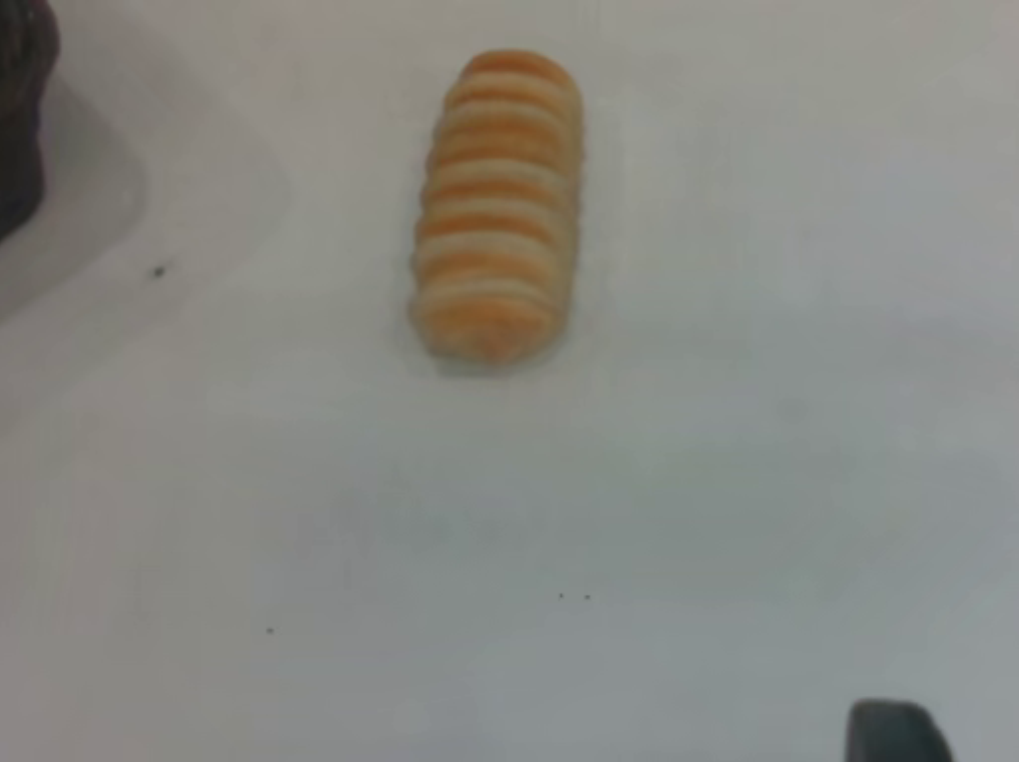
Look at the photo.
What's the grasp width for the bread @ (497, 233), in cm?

About 6.2cm, judging by the image.

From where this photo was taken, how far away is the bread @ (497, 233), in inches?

It's roughly 18.4in from the lens.

